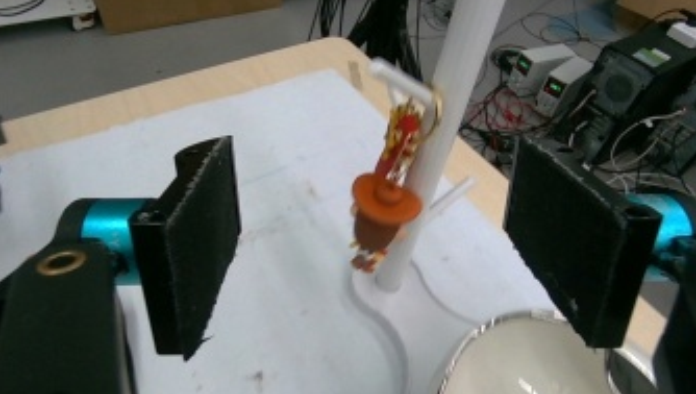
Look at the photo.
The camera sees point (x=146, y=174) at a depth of 17 inches.
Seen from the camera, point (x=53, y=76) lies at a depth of 61 inches.
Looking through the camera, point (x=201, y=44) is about 69 inches away.
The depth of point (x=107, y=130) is 18 inches.
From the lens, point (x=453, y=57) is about 8 inches away.
